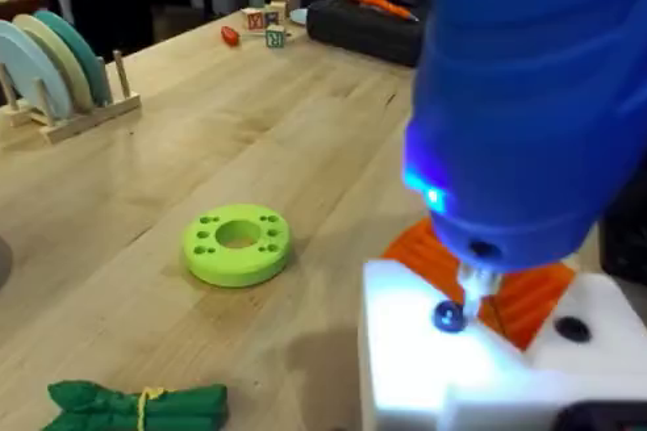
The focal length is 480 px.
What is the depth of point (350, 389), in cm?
31.2
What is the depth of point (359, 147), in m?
0.571
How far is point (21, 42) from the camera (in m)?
0.497
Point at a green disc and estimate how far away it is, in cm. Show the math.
Location: (237, 241)
Opposite edges: (183, 246), (289, 246)
Size in pixels = 289 - 183 = 106 px
Physical size ≈ 8.5 cm
Distance from the camera = focal length * physical size / size in pixels = 480 * 8.5 / 106 = 38.5 cm
